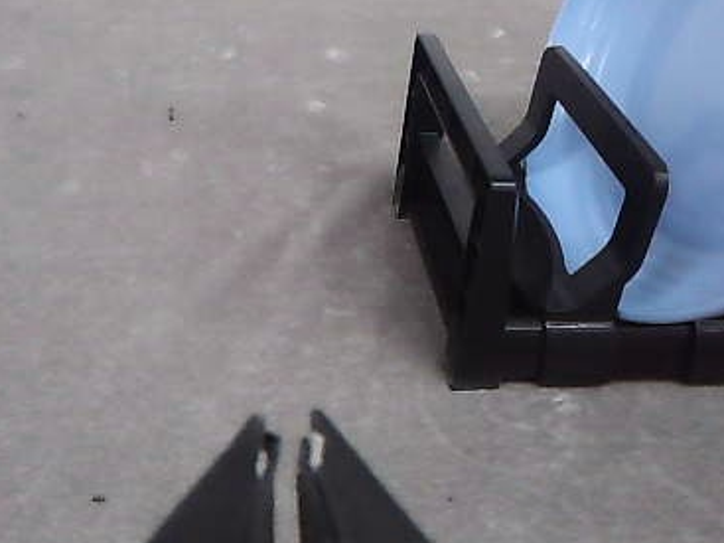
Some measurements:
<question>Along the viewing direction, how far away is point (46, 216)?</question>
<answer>It's roughly 37.2 centimeters from the lens.</answer>
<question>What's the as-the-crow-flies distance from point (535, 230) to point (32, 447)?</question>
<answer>My estimate is 19.6 centimeters.</answer>
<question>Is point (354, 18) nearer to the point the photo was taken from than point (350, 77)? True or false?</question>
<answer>False.</answer>
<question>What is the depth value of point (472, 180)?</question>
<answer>Close to 28.1 centimeters.</answer>
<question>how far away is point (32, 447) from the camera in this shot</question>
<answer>26.8 centimeters from the camera.</answer>
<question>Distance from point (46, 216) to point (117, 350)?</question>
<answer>Somewhere around 9.7 centimeters.</answer>
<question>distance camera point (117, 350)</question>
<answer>The depth is 30.7 centimeters.</answer>
